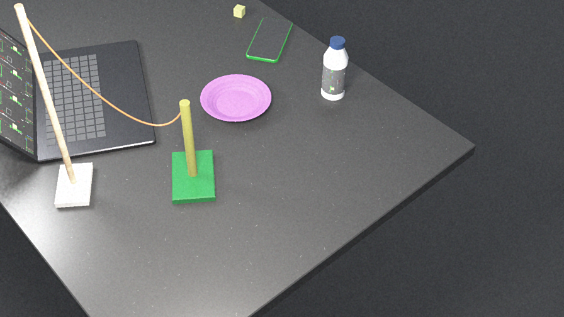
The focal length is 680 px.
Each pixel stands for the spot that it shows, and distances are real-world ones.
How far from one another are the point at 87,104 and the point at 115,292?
17.75 inches

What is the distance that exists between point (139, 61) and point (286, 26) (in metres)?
0.35

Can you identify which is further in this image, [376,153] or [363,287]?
[363,287]

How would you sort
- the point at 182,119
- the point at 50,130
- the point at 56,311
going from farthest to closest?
the point at 56,311, the point at 50,130, the point at 182,119

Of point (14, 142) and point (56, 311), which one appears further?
point (56, 311)

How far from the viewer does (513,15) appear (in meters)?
2.70

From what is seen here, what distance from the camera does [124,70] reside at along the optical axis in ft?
4.81

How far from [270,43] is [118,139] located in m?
0.43

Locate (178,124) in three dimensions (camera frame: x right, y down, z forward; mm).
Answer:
(-208, -69, 1370)

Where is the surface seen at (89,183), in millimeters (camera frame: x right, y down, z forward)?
(-350, 45, 1240)

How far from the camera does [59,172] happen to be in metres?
1.26

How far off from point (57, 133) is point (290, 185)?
419mm

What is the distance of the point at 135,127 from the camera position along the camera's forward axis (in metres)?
1.34

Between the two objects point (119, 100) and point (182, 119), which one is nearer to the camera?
point (182, 119)

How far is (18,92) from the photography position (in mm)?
1354

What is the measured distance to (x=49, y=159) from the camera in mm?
1284

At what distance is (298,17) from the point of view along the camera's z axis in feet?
8.74

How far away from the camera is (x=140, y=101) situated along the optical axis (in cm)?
139.7

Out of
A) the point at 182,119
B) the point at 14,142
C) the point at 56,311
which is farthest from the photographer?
the point at 56,311

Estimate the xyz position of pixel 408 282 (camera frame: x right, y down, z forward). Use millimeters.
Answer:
(339, 334, 1836)

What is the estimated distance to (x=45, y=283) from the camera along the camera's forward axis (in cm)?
181.8

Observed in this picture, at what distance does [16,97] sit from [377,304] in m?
1.02

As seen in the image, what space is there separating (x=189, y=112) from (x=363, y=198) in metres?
0.35
